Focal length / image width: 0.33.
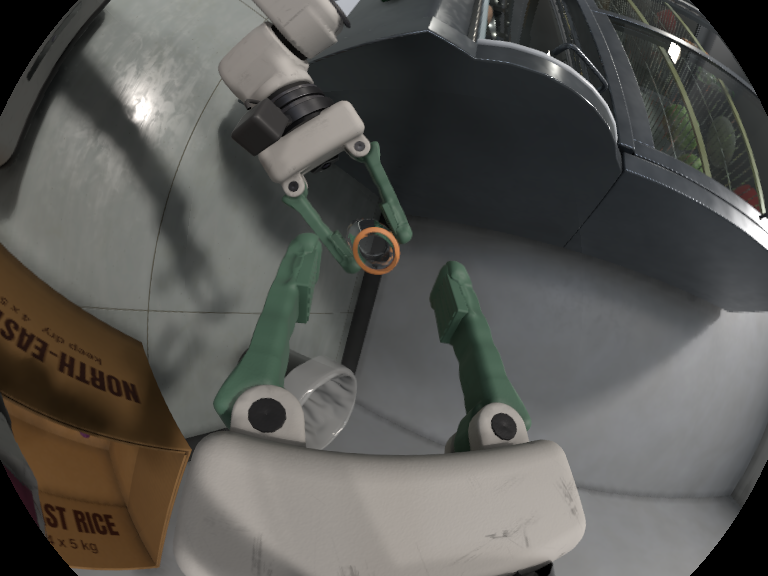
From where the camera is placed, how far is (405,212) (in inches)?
39.61

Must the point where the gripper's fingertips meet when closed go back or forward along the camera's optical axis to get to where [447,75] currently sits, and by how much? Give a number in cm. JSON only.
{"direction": "forward", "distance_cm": 9.7}

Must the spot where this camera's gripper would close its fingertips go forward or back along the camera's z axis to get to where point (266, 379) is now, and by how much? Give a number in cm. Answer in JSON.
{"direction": "back", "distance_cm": 7.6}

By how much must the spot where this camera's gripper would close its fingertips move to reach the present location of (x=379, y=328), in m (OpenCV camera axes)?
(-0.017, 0.187, 0.968)

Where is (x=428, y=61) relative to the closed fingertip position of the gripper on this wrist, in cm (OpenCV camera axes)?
(5.6, -26.4, 8.0)

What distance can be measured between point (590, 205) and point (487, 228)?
18.87 inches

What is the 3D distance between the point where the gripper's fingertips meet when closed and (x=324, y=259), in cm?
80.1

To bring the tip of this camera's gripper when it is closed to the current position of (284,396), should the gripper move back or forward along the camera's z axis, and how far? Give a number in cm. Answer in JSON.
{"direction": "back", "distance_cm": 8.0}

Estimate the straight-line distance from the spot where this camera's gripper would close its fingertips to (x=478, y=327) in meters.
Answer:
0.060

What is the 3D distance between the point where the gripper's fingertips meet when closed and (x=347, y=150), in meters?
0.135

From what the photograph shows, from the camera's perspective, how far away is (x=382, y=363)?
108.4 cm

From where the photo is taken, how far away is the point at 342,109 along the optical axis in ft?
0.533

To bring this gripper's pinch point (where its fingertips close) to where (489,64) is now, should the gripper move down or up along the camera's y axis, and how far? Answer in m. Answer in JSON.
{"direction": "up", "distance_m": 0.244}

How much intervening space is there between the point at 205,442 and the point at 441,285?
12.2 cm

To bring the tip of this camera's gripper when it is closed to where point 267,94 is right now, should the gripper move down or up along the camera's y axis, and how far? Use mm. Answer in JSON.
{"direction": "up", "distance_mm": 143}

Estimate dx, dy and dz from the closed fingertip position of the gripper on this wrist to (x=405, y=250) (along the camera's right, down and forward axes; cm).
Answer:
(9.5, -15.2, 93.8)

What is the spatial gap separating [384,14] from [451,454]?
44.1 centimetres

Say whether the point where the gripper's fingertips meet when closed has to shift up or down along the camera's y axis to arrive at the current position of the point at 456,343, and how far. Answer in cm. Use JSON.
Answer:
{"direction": "down", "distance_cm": 3.4}

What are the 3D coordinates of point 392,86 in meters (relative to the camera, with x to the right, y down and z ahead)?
(0.012, -0.288, 0.282)

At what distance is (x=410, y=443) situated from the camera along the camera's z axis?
90.0 cm
